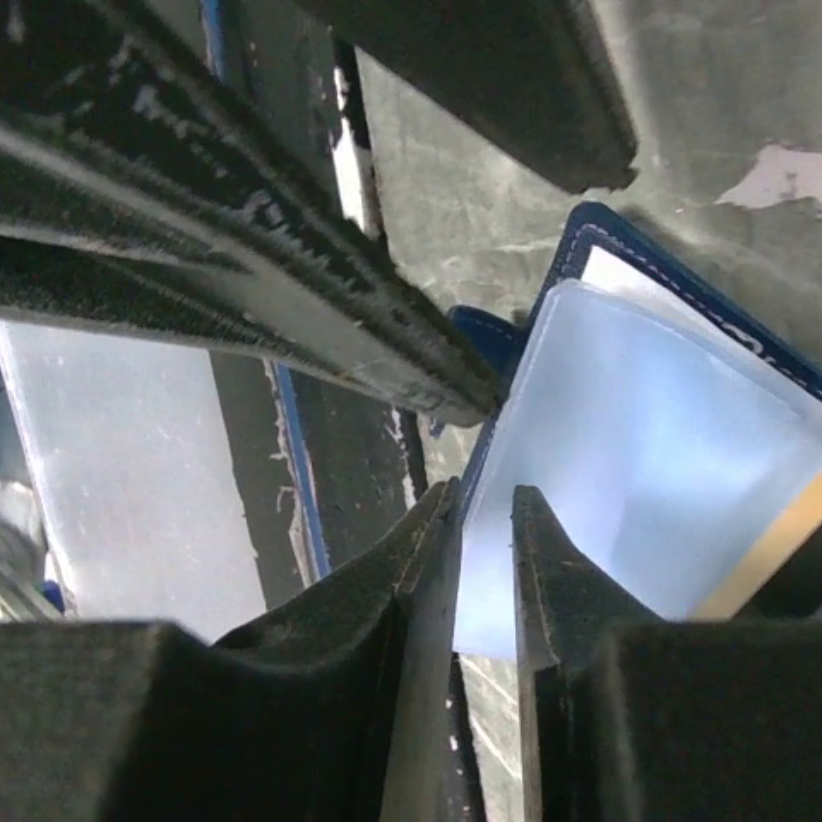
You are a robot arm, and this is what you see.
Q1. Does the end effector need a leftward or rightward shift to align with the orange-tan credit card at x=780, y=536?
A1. right

